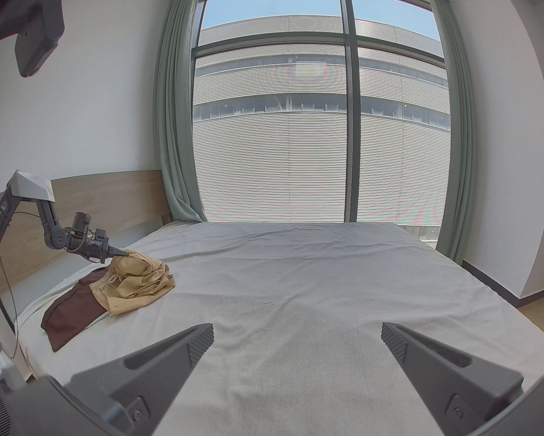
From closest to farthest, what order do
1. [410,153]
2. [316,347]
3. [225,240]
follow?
1. [316,347]
2. [225,240]
3. [410,153]

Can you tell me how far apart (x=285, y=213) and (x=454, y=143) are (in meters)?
1.620

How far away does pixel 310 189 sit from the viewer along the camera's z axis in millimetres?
1515

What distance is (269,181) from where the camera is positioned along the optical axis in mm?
1531

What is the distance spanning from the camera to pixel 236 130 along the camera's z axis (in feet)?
4.816

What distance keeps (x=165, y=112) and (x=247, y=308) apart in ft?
5.448

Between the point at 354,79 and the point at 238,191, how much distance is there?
4.355 feet

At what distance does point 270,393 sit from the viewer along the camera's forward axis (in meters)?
0.244

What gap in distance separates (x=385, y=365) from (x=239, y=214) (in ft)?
4.874

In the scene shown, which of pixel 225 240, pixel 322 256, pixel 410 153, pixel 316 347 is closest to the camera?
pixel 316 347

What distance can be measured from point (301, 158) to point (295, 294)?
1.197m

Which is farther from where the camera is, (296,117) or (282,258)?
(296,117)

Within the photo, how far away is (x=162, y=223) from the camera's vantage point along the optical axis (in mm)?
1531

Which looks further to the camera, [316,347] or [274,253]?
[274,253]

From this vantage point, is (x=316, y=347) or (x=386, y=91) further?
(x=386, y=91)

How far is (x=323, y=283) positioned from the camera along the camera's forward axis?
0.585m

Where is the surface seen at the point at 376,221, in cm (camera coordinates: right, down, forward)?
(84.9, 1.8, 133.9)

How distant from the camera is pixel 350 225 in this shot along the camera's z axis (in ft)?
4.153

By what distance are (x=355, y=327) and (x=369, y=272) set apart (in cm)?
31.7

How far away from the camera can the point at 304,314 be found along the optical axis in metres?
0.444

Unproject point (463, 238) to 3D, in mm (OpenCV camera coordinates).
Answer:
(1654, 144, 1051)

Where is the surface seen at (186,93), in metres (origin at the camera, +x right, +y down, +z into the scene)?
(-0.742, -1.040, 1.318)

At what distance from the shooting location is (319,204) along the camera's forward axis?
153.1cm
